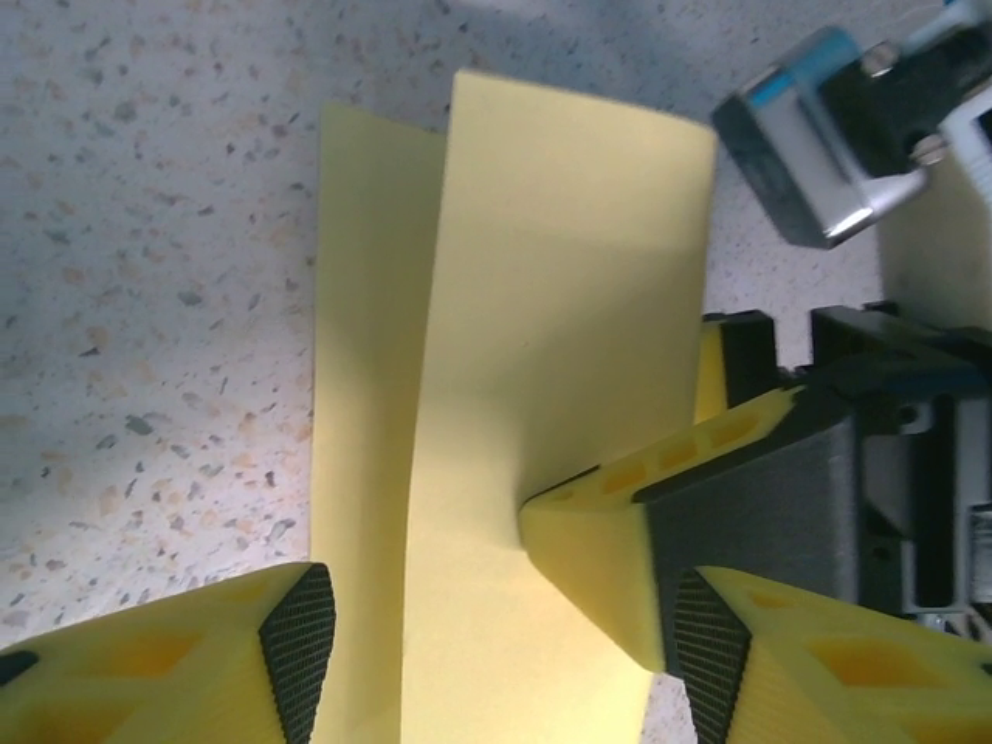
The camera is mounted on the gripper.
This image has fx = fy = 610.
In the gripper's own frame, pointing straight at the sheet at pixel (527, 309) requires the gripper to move up.
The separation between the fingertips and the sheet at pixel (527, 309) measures 60 millimeters.
